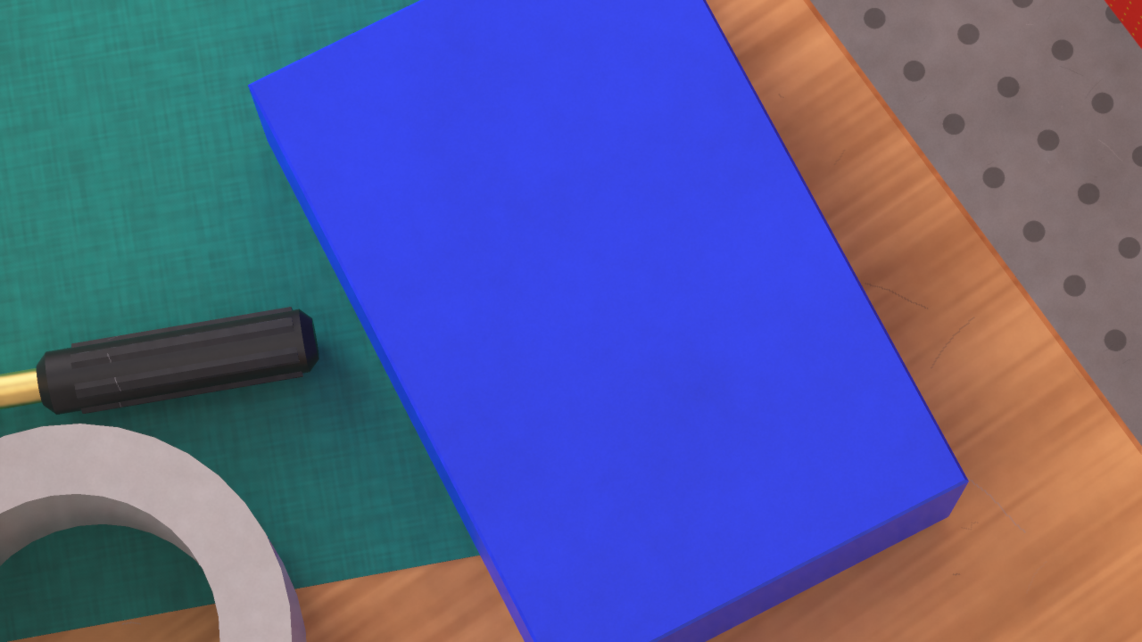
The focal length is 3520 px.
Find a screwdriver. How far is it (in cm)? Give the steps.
Location: (168, 363)
Edges: (151, 330), (162, 399)
Size in the image = √((162 − 151)² + (399 − 330)²) = 70 px
Real size ≈ 1.9 cm
Distance = focal length × real size / size in the image = 3520 × 1.9 / 70 = 95.5 cm
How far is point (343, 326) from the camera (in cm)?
96.0
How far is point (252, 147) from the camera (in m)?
0.972
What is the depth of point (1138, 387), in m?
1.760
